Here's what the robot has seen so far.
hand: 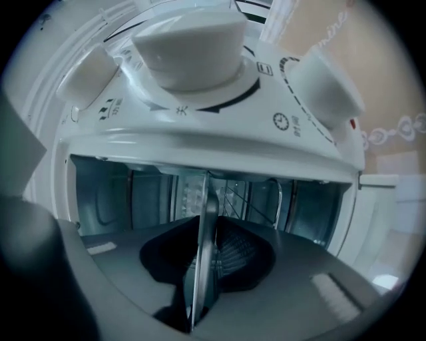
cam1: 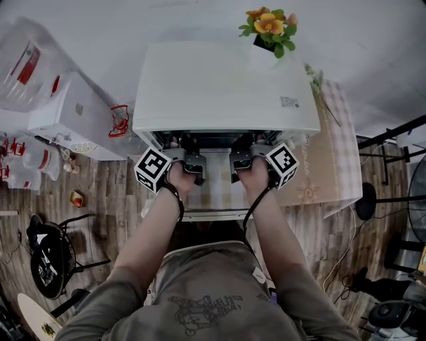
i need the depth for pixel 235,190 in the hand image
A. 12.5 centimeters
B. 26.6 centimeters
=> B
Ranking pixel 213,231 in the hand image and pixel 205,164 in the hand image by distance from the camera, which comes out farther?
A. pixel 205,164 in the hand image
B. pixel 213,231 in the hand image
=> B
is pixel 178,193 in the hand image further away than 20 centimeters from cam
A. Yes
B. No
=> A
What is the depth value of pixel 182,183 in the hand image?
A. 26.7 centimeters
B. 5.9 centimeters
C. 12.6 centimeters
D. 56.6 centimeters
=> A
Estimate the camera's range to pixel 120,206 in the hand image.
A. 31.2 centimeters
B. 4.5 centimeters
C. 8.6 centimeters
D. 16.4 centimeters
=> C
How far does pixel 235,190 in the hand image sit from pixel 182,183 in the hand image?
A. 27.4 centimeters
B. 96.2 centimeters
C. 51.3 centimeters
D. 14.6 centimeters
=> D
